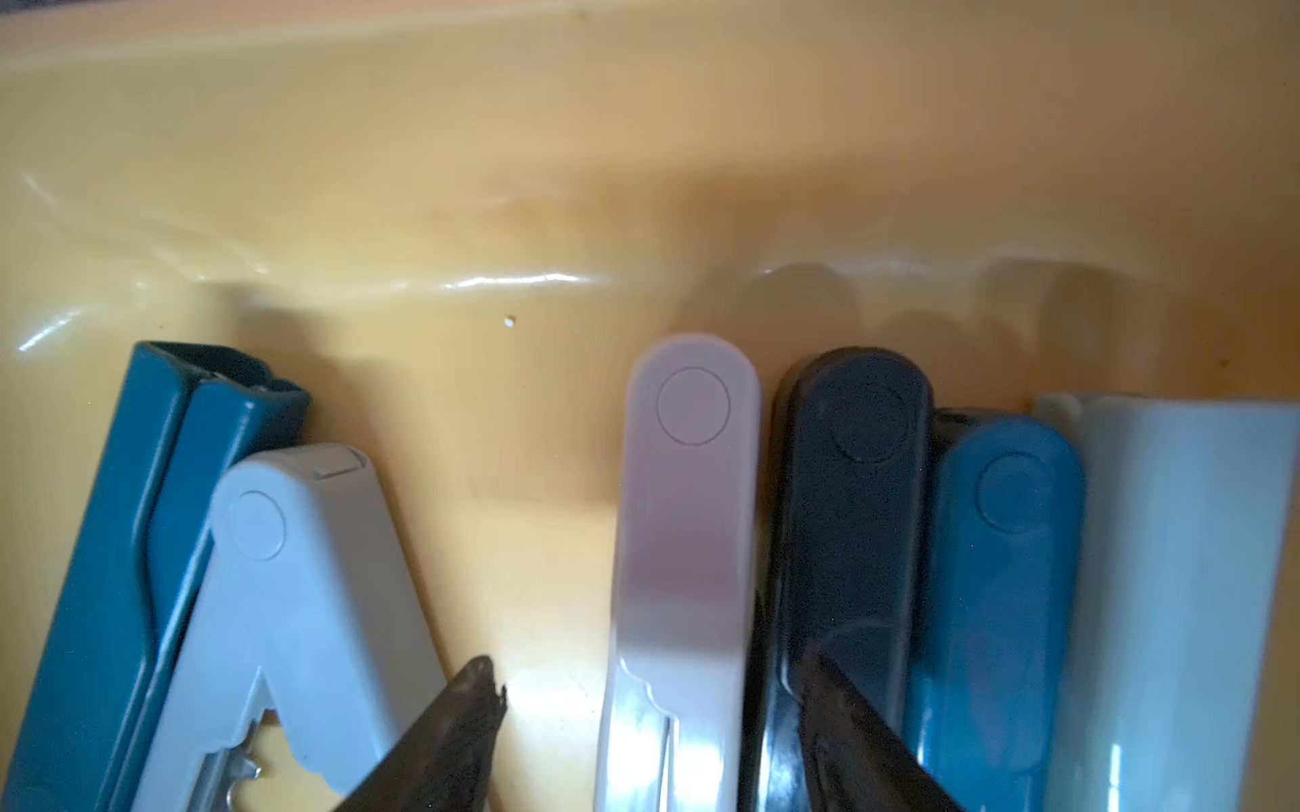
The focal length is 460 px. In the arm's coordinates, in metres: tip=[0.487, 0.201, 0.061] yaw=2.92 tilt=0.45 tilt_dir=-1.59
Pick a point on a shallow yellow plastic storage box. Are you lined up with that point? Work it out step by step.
Shallow yellow plastic storage box: at (435, 275)
Going straight down, the gripper lands at: (649, 658)
Error right in the picture: about -0.061 m
Error up in the picture: about 0.086 m
Picture right, in the arm's axes = (cos(yaw), sin(yaw)) = (cos(2.92), sin(2.92)) = (-0.976, 0.220)
Picture up, in the arm's axes = (-sin(yaw), cos(yaw)) = (-0.220, -0.976)
Move = error right * picture right + error up * picture up = -0.061 * (-0.976, 0.220) + 0.086 * (-0.220, -0.976) = (0.041, -0.097) m
Target = tip + move = (0.487, 0.201) + (0.041, -0.097) = (0.528, 0.104) m
Length of the move = sqrt(0.041^2 + (-0.097)^2) = 0.105 m
Lined up (within 0.02 m)? 0.105 >= 0.02, so no
